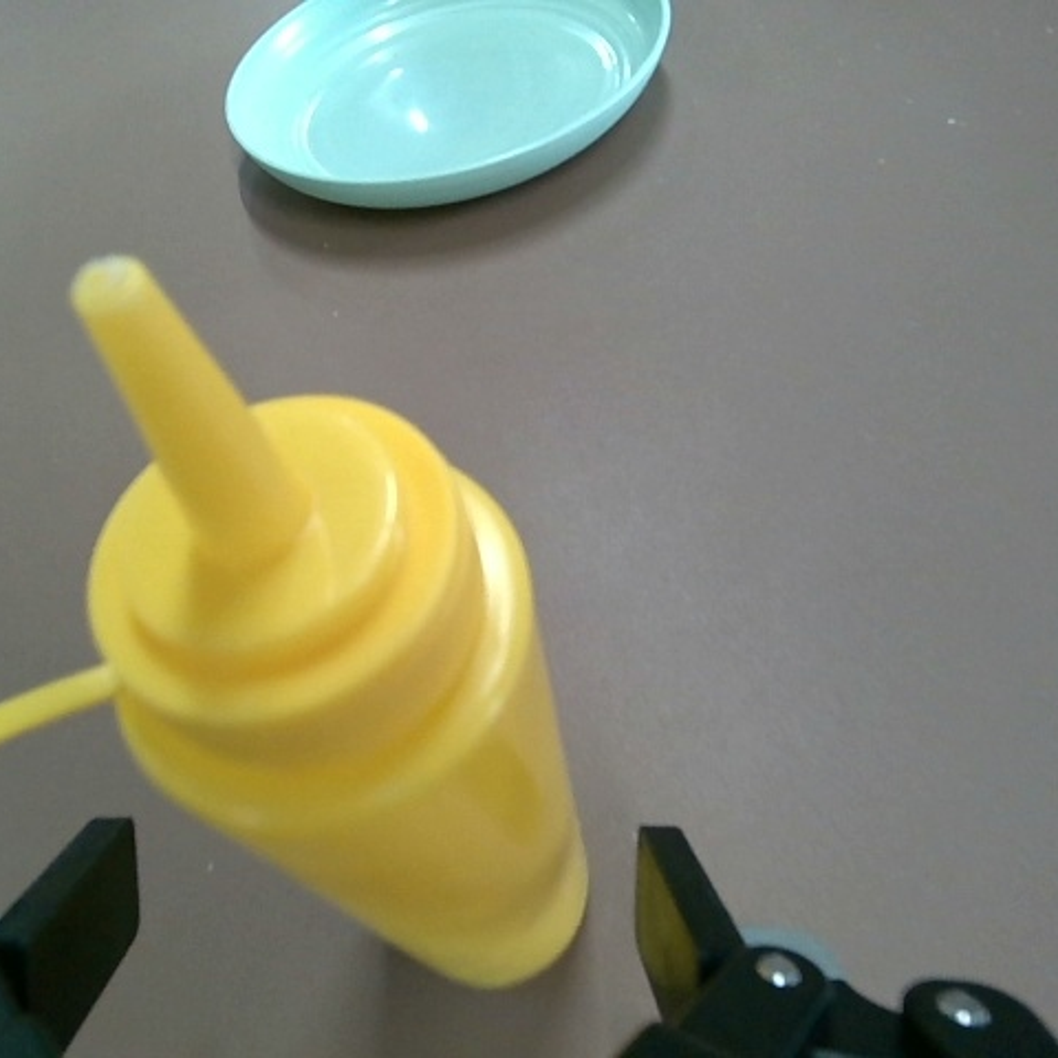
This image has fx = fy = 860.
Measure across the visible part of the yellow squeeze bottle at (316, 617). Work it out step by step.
Real size ~ 4.4 cm
Endpoints: (191, 810), (431, 443)
Apparent size = sqrt((431 - 191)**2 + (810 - 443)**2) = 439 px
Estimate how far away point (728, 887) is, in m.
0.192
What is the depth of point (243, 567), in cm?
7.7
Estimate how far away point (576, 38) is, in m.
0.389
